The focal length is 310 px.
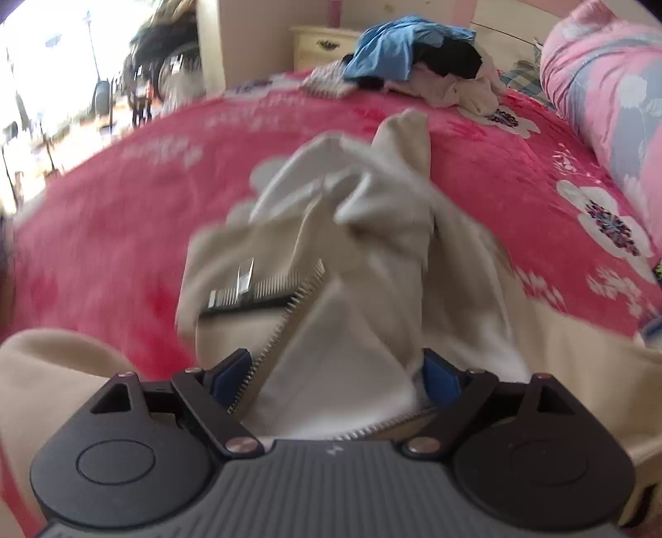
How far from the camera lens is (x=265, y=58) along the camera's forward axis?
1.346m

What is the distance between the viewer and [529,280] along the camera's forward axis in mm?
292

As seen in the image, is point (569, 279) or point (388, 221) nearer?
point (388, 221)

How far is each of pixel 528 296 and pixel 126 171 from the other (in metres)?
0.581

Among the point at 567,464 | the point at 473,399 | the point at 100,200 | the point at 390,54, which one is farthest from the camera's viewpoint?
the point at 390,54

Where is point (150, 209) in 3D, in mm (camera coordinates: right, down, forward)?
(-235, -92, 338)

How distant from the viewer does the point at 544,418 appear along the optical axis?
61 millimetres

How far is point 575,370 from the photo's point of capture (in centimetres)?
22.0

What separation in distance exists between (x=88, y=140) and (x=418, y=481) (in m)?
2.605

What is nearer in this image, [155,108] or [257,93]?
[257,93]

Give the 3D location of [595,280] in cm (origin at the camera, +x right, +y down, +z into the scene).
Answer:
(34.4, -0.1, 30.0)

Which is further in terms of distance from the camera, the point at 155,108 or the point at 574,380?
the point at 155,108

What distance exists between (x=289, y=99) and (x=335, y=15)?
1.111 metres

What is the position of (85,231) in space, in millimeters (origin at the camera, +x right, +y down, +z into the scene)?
(-333, -66, 311)

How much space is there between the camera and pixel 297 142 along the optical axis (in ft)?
1.459

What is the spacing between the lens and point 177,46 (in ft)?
4.245

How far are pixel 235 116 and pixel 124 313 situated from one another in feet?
1.408

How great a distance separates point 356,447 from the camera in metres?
0.061

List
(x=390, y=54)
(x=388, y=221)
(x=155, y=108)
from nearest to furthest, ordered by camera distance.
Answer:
(x=388, y=221) → (x=390, y=54) → (x=155, y=108)

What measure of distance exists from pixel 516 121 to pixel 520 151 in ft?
0.709

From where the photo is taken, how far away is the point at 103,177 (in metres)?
0.386

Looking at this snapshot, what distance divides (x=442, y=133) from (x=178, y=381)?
571mm

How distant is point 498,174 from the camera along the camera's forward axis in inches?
16.79
